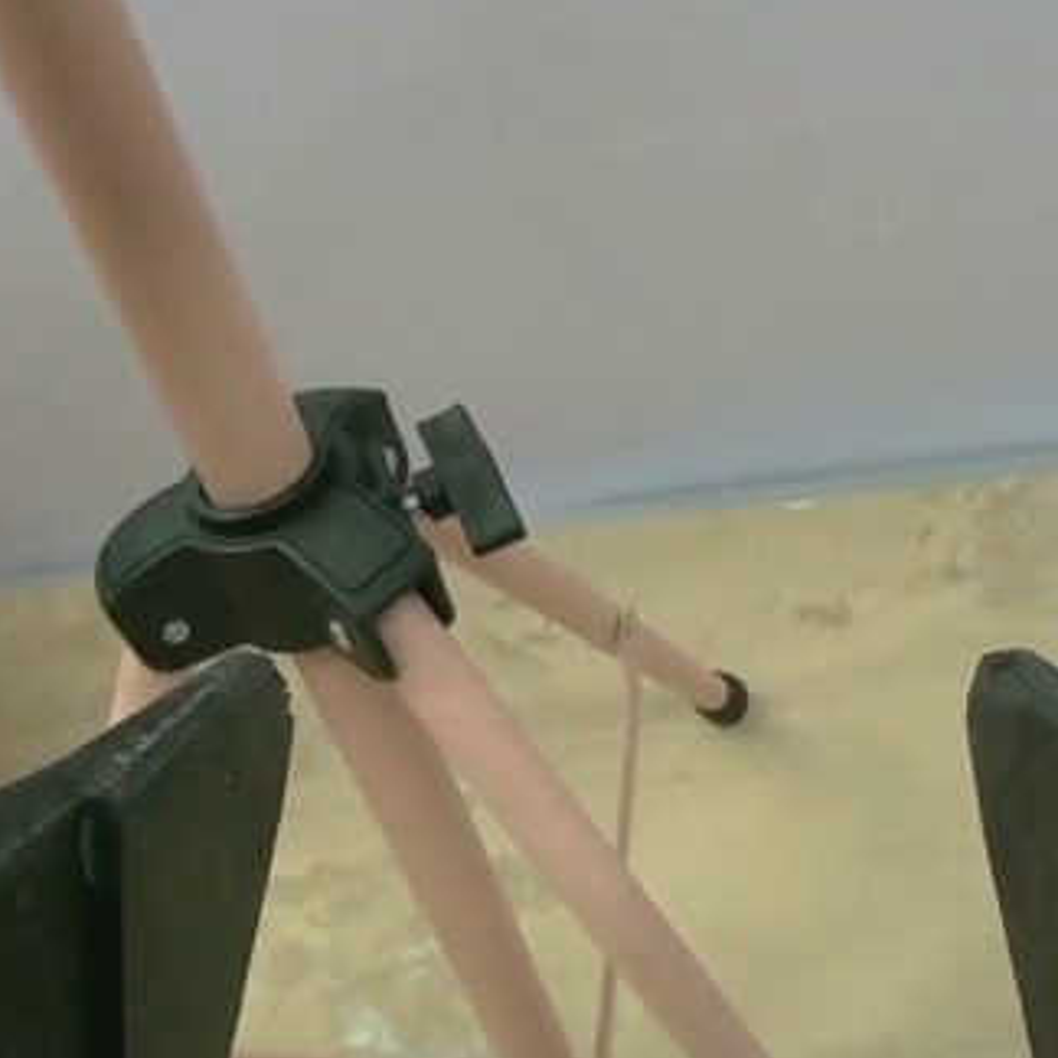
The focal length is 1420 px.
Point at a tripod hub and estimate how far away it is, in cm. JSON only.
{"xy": [259, 546], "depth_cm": 23.3}
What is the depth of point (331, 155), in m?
0.564
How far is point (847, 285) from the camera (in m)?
0.602
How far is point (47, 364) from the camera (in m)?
0.632
